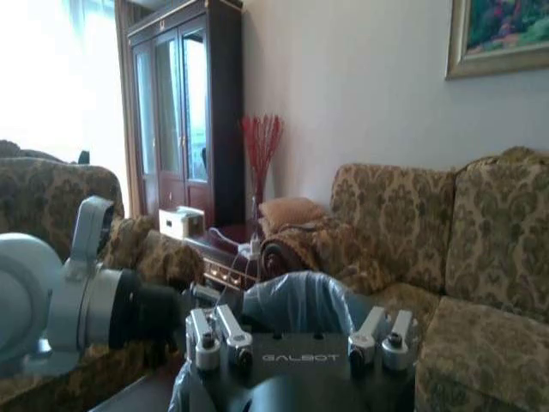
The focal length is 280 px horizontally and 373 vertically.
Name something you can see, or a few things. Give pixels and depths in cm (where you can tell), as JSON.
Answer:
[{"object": "liner", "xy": [300, 299]}, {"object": "tall wooden cabinet", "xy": [185, 112], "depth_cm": 279.9}]

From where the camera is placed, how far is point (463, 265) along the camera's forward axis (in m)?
1.483

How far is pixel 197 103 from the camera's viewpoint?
106.22 inches

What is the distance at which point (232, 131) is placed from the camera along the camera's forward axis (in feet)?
9.051

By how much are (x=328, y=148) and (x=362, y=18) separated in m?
0.751

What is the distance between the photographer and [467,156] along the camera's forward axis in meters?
1.714

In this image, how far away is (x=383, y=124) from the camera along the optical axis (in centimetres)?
201.0

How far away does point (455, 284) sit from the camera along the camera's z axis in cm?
149.7

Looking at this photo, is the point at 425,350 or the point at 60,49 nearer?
the point at 425,350

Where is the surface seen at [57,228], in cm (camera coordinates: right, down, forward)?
(-116.7, 7.4, 147.4)

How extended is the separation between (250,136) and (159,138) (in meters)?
1.264

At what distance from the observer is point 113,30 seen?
3393 millimetres

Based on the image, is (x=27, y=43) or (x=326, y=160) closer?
(x=326, y=160)

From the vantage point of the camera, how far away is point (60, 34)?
3.066m

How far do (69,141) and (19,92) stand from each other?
526mm

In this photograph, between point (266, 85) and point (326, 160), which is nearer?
point (326, 160)

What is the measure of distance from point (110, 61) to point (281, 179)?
2.492m

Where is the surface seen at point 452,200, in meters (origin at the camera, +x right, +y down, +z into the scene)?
(0.982, -0.041, 1.557)
